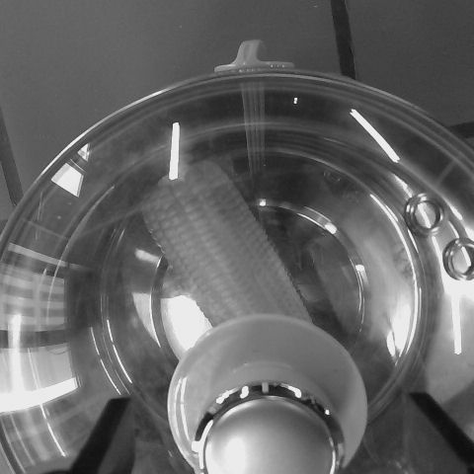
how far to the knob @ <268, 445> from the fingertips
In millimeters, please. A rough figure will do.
25 millimetres
